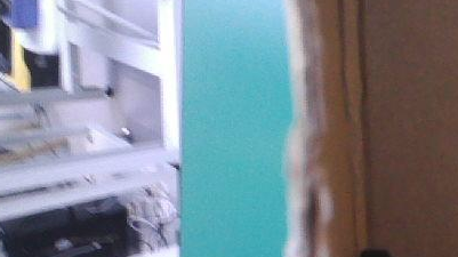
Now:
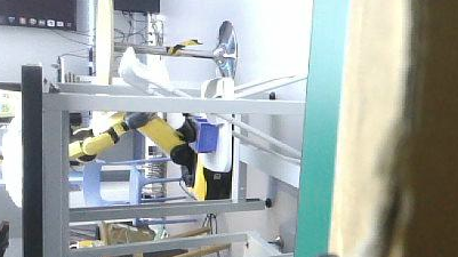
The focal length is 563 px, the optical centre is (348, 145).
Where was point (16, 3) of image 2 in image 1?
out of view
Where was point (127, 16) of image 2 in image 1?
out of view
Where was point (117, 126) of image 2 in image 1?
out of view
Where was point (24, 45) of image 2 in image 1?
out of view
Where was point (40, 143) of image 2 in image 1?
out of view
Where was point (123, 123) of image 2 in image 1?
out of view
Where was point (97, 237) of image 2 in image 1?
out of view
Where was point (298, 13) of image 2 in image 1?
out of view
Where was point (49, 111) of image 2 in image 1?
out of view
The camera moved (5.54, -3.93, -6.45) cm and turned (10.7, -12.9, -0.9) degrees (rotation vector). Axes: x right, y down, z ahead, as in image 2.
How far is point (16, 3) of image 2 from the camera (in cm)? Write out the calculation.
In image 1: out of view, so can't triangulate
Estimated depth ~ 399.9 cm
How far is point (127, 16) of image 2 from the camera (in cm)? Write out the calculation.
In image 1: out of view, so can't triangulate
Estimated depth ~ 430.0 cm
